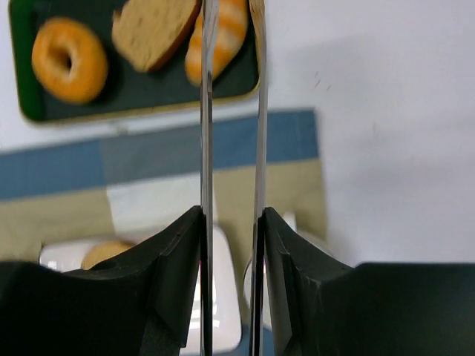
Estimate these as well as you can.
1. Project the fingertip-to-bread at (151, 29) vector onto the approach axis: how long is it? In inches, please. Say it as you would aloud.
eleven inches
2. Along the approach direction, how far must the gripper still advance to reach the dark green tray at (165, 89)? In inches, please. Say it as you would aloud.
nine inches
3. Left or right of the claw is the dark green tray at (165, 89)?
left
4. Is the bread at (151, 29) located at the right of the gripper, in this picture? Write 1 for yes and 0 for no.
0
